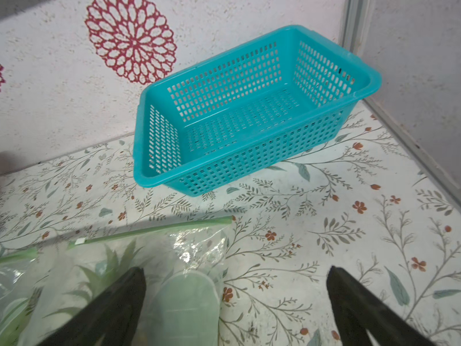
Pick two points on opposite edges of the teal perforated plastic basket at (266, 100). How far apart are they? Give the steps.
Real size: about 35.4 cm
Edges: (133, 157), (360, 60)
Size in the image = sqrt((360 - 133)^2 + (157 - 60)^2) = 247 px
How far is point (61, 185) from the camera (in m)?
0.47
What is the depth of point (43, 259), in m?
0.36
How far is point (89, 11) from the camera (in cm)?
37.1
